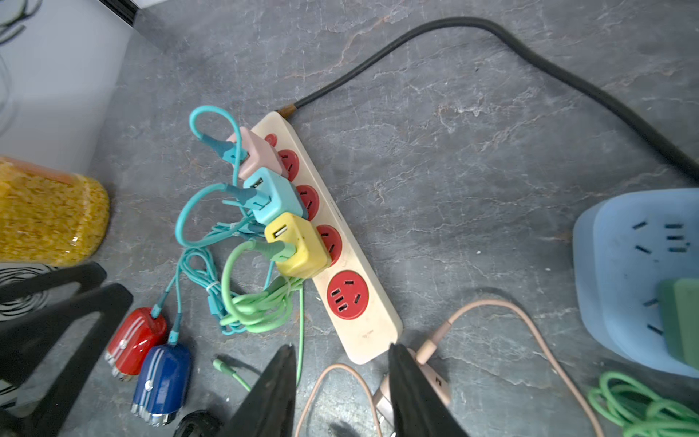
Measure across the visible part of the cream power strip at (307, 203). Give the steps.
Actual span ≈ 24.7 cm
Endpoints: (264, 117), (381, 352)
Apparent span = √((381 - 264)² + (352 - 117)²) = 263 px
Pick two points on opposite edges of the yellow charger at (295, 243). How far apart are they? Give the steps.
Actual span ≈ 5.0 cm
Endpoints: (281, 214), (311, 277)
Apparent span = √((311 - 281)² + (277 - 214)²) = 70 px
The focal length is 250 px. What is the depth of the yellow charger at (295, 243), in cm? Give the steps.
Depth = focal length × actual span / apparent span = 250 × 5.0 / 70 = 17.9 cm
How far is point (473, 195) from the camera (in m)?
0.21
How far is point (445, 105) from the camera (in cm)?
23.4
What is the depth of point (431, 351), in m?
0.18
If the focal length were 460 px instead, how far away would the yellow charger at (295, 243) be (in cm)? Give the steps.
Depth = focal length × actual span / apparent span = 460 × 5.0 / 70 = 32.9 cm
